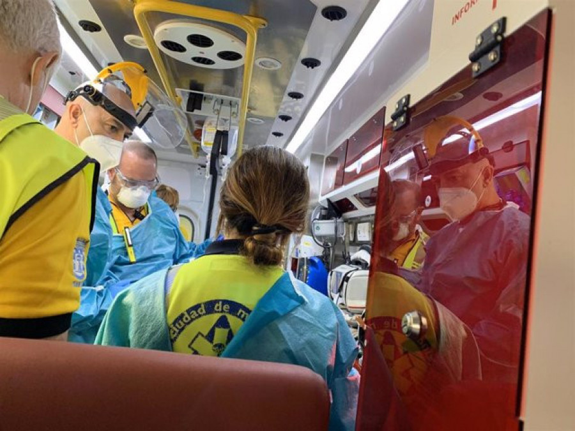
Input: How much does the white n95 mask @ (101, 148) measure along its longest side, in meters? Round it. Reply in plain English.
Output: The estimate for the length of the white n95 mask @ (101, 148) is 0.20 m.
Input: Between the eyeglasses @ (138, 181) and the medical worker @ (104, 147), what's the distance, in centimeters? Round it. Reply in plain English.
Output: The distance of the eyeglasses @ (138, 181) from the medical worker @ (104, 147) is about 38 cm.
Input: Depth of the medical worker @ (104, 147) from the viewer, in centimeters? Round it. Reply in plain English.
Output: Relative to the camera, the medical worker @ (104, 147) sits at a depth of 151 cm.
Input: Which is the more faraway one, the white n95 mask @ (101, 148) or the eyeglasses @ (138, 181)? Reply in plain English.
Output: Of the white n95 mask @ (101, 148) and the eyeglasses @ (138, 181), the one farther from the camera is the eyeglasses.
